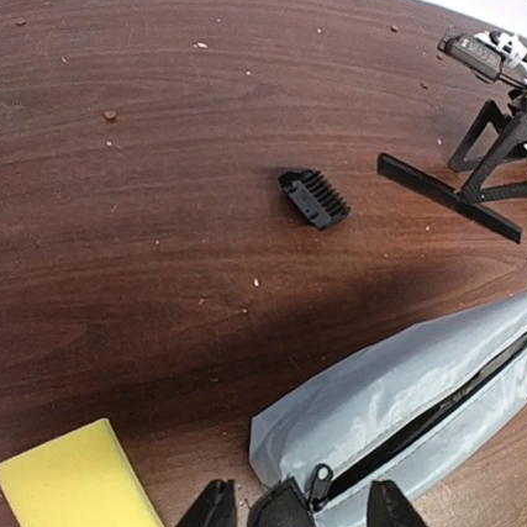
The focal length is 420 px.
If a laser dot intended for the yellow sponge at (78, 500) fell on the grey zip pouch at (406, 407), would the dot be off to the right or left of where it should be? right
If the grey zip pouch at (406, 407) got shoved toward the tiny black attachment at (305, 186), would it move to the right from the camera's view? no
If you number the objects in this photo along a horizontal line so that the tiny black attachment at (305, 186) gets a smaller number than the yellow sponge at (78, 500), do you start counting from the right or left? right
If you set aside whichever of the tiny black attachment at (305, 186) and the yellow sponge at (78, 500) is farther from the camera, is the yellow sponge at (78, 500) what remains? yes
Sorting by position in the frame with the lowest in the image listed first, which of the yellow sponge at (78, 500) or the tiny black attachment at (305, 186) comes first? the yellow sponge
